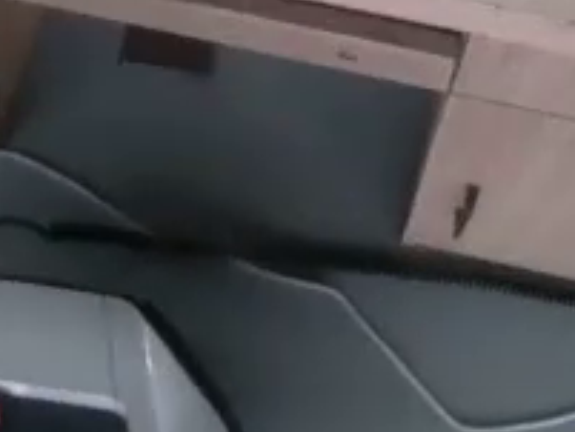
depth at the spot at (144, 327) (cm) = 95.0
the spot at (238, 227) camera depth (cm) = 112.3
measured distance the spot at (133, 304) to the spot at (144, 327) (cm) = 2.6
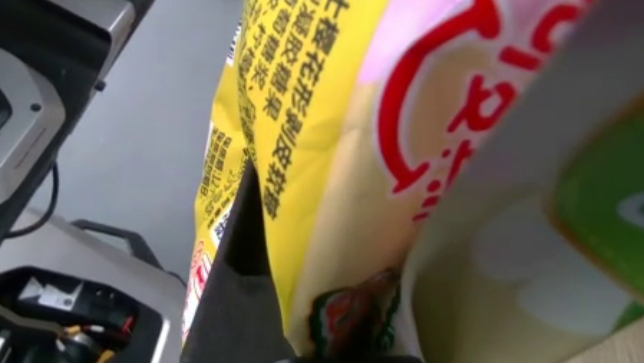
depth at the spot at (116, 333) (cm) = 84.4
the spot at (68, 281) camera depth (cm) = 86.4
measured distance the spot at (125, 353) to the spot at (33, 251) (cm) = 26.8
